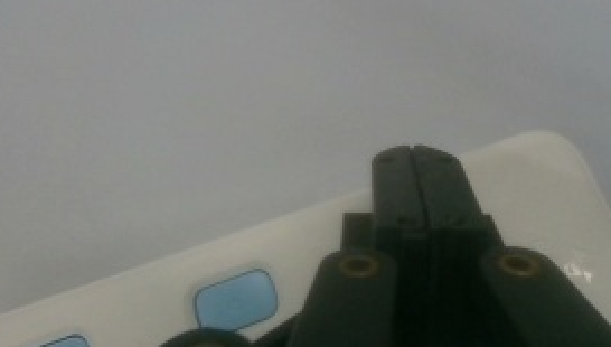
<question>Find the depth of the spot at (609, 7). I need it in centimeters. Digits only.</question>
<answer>16.1</answer>
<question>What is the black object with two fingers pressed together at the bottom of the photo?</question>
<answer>It is the robot's gripper.</answer>
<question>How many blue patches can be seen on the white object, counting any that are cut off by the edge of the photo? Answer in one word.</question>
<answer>Two</answer>
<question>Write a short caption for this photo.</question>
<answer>Closed gripper above a pale panel</answer>
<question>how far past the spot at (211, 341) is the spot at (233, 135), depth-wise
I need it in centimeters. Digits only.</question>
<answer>9.6</answer>
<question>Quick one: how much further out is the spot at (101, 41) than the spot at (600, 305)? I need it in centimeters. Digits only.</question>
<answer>6.3</answer>
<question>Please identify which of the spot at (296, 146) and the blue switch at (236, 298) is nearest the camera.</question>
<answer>blue switch at (236, 298)</answer>
